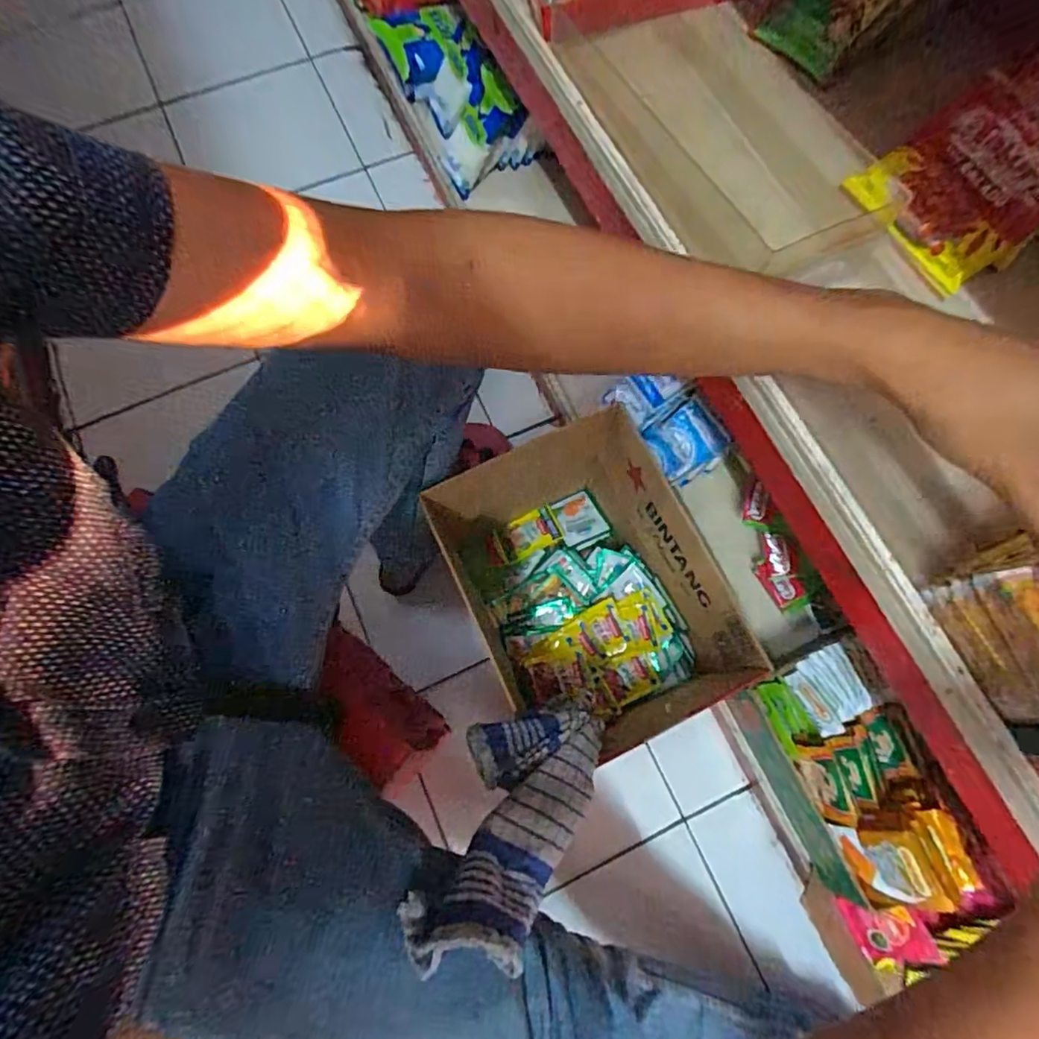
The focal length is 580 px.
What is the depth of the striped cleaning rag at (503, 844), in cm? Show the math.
Endpoints: (537, 710), (434, 973)
Physical size ≈ 23.8 cm
Size in pixels = √((537 - 434)² + (973 - 710)²) = 282 px
Depth = focal length · physical size / size in pixels = 580 · 23.8 / 282 = 49.0 cm
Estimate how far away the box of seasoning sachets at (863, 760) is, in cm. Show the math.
Endpoints: (794, 660), (949, 914)
Physical size ≈ 33.8 cm
Size in pixels = √((949 - 794)² + (914 - 660)²) = 298 px
Depth = focal length · physical size / size in pixels = 580 · 33.8 / 298 = 65.8 cm
